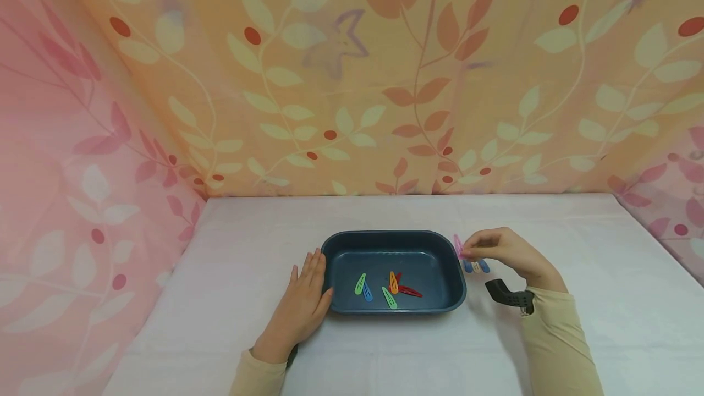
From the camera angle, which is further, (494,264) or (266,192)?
(266,192)

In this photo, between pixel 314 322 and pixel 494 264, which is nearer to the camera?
pixel 314 322

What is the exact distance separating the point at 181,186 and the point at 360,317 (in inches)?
18.39

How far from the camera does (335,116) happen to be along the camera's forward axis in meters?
0.465

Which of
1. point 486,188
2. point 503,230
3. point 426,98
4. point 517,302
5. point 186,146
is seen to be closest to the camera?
point 517,302

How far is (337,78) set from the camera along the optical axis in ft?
1.350

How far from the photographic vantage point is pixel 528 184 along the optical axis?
622mm

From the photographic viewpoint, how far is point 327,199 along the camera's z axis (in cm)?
65.0

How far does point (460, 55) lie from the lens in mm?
388

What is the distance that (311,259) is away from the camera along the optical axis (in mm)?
456

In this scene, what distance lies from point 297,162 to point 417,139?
261mm

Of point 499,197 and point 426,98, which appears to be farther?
point 499,197

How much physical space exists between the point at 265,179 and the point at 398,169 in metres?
0.313

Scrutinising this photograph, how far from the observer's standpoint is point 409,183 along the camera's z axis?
628 mm

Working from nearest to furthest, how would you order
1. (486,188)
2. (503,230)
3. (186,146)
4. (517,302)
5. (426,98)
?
(517,302)
(503,230)
(426,98)
(186,146)
(486,188)

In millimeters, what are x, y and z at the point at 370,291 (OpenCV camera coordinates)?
(31, 192, 477)

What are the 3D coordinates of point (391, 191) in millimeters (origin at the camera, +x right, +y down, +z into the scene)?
(96, -18, 644)

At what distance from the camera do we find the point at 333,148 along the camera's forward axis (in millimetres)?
530

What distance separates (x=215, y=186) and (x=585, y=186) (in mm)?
898

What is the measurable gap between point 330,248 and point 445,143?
334 mm

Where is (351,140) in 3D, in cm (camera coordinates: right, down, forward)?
(-0.4, -12.6, 50.6)

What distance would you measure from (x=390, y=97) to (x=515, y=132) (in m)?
0.264

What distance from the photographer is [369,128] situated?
1.623 ft
